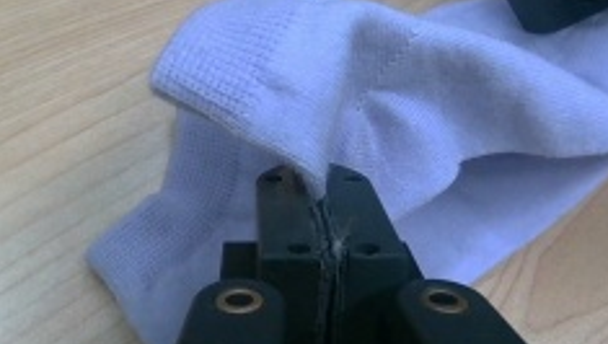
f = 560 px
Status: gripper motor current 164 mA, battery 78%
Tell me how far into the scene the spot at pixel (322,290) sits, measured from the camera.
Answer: It's about 7.6cm away.
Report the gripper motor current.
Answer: The gripper motor current is 164 mA.
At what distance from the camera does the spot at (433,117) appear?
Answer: It's roughly 12.3cm from the lens.
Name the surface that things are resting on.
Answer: A light wood-grain surface
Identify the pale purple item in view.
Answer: It is a piece of soft knitted fabric with ribbed edges, probably a sock or socks.
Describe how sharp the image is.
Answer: The image is rather soft and low in resolution, though the knit texture can still be made out.
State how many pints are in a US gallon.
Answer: There are 8 US pints in a US gallon.
